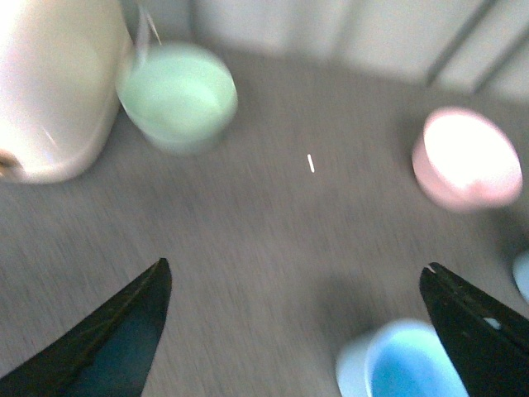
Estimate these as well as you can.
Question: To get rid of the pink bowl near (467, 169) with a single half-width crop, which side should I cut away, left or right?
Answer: right

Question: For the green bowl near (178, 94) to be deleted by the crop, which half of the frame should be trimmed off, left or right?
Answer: left

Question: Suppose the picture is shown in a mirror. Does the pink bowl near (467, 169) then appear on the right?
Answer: no

